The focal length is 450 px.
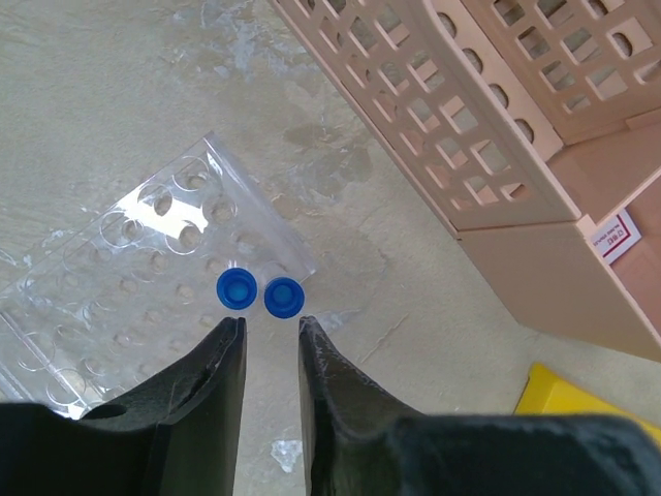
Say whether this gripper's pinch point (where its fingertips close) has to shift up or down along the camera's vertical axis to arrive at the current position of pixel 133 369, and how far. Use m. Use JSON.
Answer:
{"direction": "down", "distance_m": 0.033}

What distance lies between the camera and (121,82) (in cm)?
20.6

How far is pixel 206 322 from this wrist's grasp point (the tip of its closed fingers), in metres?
0.081

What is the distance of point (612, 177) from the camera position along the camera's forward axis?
0.187m

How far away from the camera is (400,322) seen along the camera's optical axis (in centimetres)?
23.9

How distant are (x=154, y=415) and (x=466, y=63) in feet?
0.458

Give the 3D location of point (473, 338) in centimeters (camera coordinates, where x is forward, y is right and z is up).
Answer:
(24.8, 7.7, -4.9)

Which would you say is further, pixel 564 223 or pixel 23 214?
pixel 23 214

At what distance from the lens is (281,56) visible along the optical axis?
0.734ft

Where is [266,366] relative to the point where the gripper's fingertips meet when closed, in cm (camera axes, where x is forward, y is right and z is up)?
(7.6, -1.3, -3.4)

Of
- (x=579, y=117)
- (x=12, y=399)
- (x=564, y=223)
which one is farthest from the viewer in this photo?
(x=579, y=117)

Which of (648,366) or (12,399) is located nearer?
(12,399)

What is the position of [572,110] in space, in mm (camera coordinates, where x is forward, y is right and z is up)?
(237, 123, 71)

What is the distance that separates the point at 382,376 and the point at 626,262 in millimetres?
141

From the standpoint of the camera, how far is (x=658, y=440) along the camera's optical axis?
0.259 metres

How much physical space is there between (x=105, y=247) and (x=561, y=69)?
0.782 feet

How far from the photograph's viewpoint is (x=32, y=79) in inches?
7.78

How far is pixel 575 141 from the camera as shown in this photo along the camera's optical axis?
24.6 cm

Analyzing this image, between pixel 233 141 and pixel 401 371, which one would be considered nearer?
pixel 233 141

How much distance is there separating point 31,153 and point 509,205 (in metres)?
0.215

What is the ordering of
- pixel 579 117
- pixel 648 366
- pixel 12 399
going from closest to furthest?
pixel 12 399 → pixel 579 117 → pixel 648 366

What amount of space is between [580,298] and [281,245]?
13.3cm

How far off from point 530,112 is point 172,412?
0.805 feet

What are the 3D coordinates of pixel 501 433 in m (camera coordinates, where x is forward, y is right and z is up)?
(0.033, 0.012, -0.013)

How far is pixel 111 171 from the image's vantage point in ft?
0.674

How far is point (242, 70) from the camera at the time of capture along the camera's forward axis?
8.64 inches

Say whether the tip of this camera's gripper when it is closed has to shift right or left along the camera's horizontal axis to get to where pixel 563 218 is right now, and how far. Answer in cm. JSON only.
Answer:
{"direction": "right", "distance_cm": 10.2}
